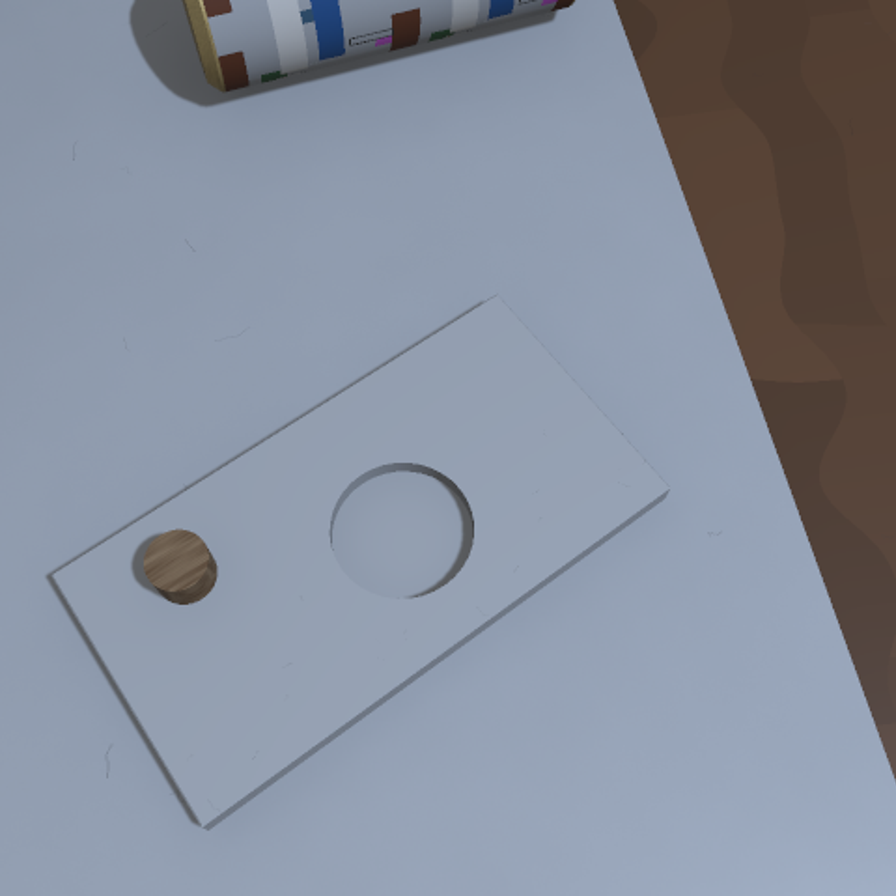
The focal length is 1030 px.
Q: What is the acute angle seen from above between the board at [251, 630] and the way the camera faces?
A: Approx. 52 degrees
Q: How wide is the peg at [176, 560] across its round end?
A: Approx. 17 mm
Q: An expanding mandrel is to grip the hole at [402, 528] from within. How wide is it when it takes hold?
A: Approx. 40 mm
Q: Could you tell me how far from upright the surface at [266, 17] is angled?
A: Approx. 27 degrees
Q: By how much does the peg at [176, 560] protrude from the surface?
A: Approx. 12 mm
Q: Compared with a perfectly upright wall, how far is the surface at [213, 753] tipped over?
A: Approx. 90 degrees
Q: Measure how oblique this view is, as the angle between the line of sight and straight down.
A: Approx. 25 degrees
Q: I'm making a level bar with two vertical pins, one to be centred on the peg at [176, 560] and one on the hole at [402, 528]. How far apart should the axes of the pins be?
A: Approx. 60 mm
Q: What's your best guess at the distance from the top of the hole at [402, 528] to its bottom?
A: Approx. 6 mm
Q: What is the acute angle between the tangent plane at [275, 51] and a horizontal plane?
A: Approx. 89 degrees
